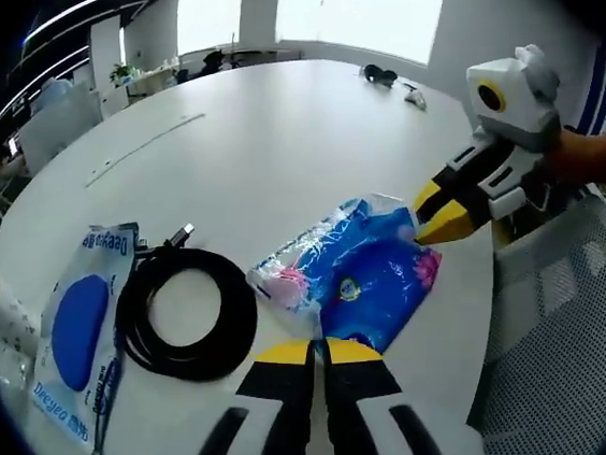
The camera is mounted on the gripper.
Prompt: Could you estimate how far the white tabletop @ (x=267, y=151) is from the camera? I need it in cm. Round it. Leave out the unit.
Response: 30

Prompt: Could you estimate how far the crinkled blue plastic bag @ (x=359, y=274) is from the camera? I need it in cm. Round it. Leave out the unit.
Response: 15

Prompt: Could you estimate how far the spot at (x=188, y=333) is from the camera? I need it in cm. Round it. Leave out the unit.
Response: 13

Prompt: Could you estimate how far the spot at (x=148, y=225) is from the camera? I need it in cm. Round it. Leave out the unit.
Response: 20

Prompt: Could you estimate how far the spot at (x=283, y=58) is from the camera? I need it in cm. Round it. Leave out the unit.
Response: 187

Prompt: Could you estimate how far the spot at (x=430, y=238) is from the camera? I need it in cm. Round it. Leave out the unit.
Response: 15

